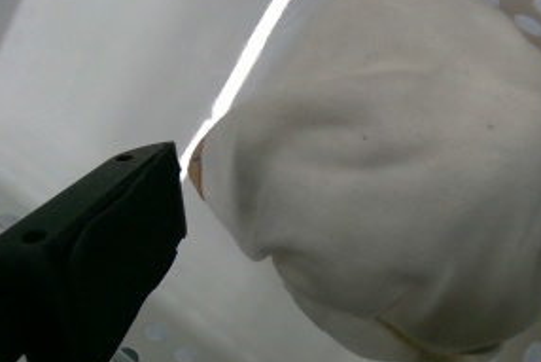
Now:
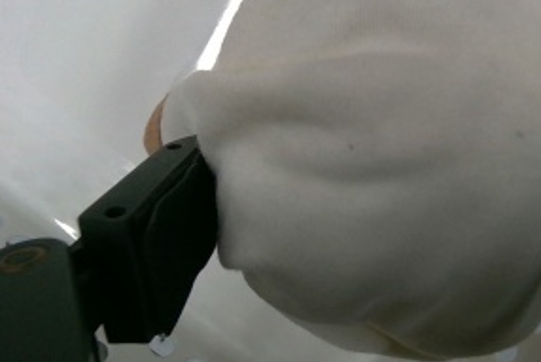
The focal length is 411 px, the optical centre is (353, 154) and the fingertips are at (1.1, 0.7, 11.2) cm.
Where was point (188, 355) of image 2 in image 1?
out of view
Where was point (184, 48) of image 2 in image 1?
[204, 92]
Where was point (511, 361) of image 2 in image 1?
out of view
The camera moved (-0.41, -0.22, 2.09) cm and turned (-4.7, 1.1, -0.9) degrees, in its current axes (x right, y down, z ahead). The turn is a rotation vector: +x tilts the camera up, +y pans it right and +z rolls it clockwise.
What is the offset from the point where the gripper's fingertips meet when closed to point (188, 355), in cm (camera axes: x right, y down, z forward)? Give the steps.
Match in image 1: out of view, so can't triangulate
Estimated depth ≈ 14.1 cm
Right of the camera = (x − centre x) × depth ÷ focal length = (188 − 353) × 14.1 ÷ 411 = -5.7 cm
Down from the camera = (y − centre y) × depth ÷ focal length = (355 − 154) × 14.1 ÷ 411 = 6.9 cm
From the fingertips = (right, down, depth) − fingertips = (-5.7, 6.9, 14.1) − (1.1, 0.7, 11.2) = (-6.8, 6.2, 2.9) cm
Would the fingertips close on that exact spot? no
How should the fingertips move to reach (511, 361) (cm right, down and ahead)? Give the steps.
Match in image 1: out of view, so can't triangulate
Estimated depth ≈ 11.8 cm
Right of the camera = (x − centre x) × depth ÷ focal length = (511 − 353) × 11.8 ÷ 411 = 4.5 cm
Down from the camera = (y − centre y) × depth ÷ focal length = (361 − 154) × 11.8 ÷ 411 = 5.9 cm
From the fingertips = (right, down, depth) − fingertips = (4.5, 5.9, 11.8) − (1.1, 0.7, 11.2) = (3.4, 5.2, 0.6) cm
Would the fingertips close on that exact spot? no
